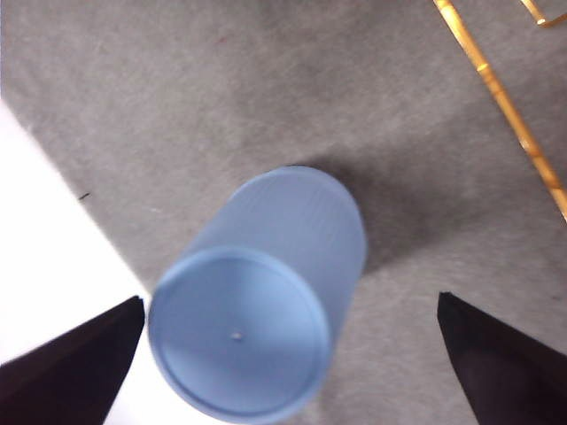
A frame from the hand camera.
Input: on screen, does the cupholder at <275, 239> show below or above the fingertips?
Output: above
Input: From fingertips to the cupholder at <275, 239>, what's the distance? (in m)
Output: 0.022
